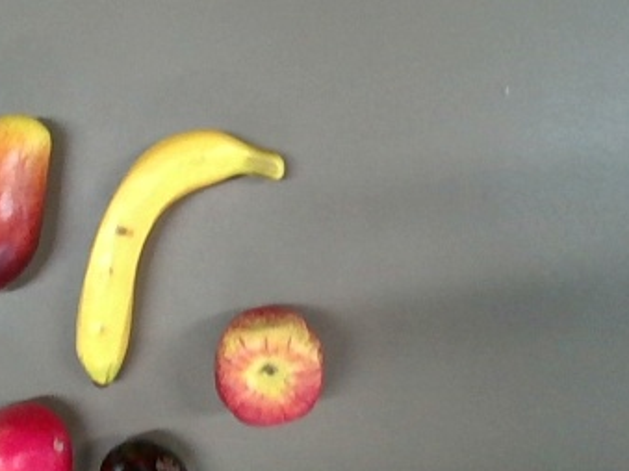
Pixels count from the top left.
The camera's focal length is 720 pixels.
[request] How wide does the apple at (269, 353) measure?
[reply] ~0.063 m
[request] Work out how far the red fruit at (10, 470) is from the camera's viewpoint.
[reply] ~0.441 m
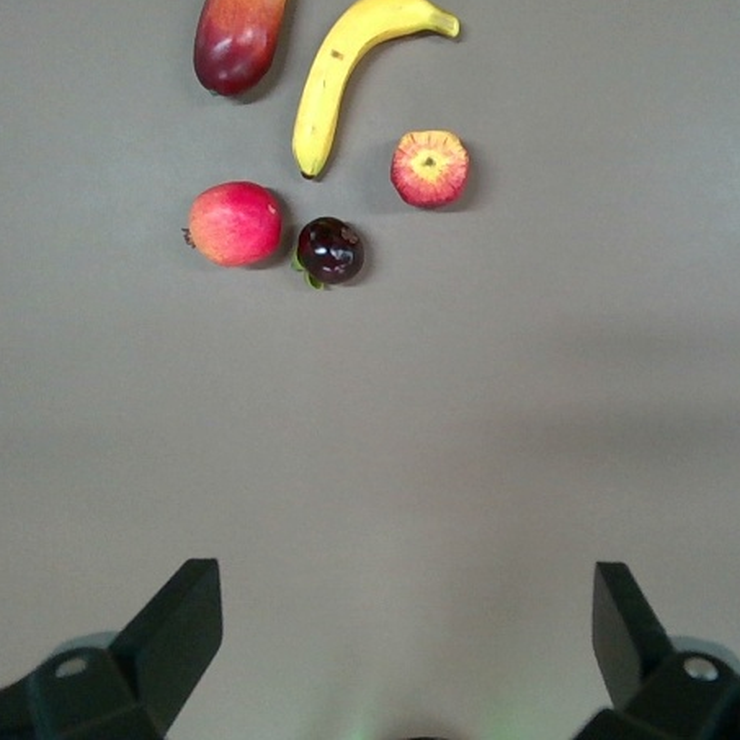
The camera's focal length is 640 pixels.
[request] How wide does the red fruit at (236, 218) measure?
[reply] ~0.077 m
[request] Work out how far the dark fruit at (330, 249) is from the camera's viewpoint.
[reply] ~0.556 m
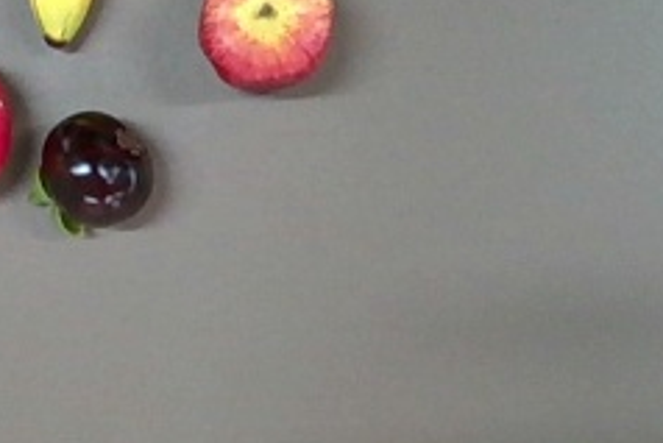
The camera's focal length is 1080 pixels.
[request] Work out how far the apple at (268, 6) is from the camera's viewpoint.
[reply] ~0.526 m
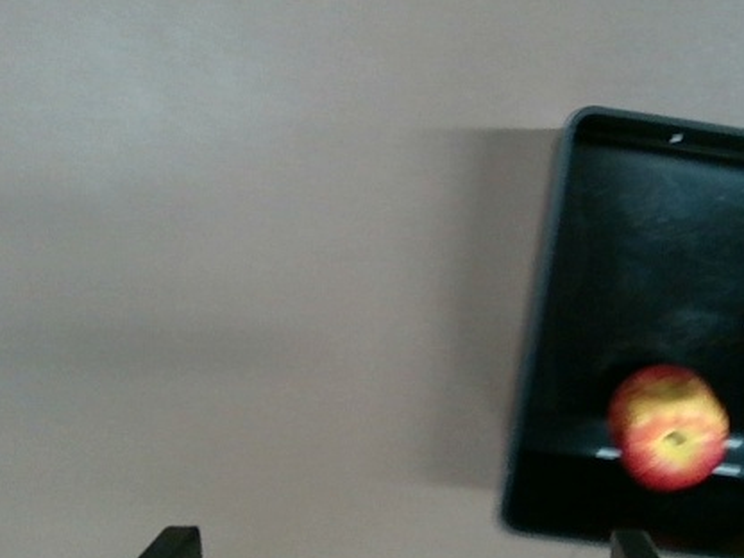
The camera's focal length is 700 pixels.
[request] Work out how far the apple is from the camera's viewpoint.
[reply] ~0.418 m
